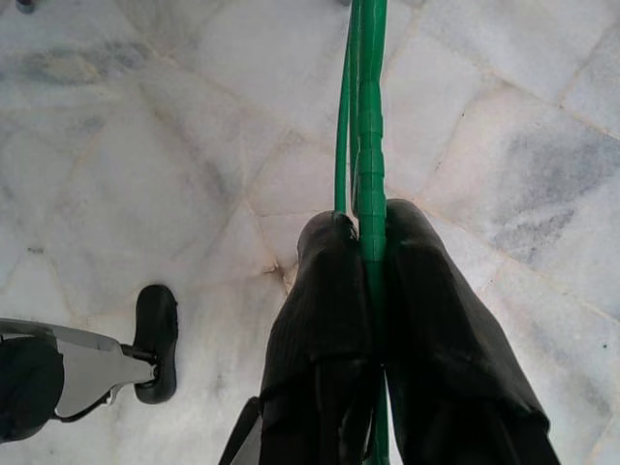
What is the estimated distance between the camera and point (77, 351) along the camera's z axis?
40.7cm

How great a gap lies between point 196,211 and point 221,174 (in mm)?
77

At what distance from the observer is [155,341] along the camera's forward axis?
613 millimetres

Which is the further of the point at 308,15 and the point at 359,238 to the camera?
the point at 308,15

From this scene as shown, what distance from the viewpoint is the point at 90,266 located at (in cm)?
69.4

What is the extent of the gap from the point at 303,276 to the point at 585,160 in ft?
2.356

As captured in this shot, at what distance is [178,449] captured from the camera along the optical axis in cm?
65.5

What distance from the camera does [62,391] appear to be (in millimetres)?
381

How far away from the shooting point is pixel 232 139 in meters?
0.681

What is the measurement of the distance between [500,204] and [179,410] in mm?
625

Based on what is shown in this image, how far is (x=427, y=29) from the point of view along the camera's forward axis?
662 mm

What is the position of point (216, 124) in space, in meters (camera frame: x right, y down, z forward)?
(-0.160, -0.178, 0.686)

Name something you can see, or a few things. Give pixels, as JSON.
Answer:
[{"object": "green wire", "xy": [365, 108]}]

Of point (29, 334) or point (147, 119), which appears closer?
point (29, 334)

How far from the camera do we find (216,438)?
648mm

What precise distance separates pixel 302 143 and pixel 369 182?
60.5cm

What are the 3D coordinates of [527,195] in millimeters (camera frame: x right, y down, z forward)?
(350, -51, 630)

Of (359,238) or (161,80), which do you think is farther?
(161,80)
